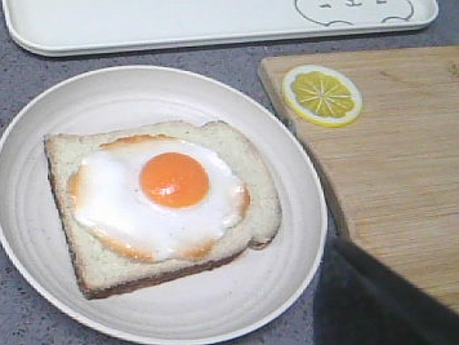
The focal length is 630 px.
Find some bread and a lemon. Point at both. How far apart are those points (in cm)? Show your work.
Bread: pixel (105, 273), depth ≈ 33.8 cm
Lemon: pixel (322, 96), depth ≈ 46.3 cm
Offset across the image ≈ 18.2 cm
Depth offset = 46.3 - 33.8 = 12.5 cm
Distance = √(offset across the image² + depth offset²) = √(18.2² + 12.5²) = 22.1 cm
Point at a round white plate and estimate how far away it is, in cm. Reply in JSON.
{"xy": [219, 305], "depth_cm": 35.1}
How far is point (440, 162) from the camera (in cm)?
44.8
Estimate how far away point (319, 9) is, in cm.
56.5
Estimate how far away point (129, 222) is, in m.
0.35
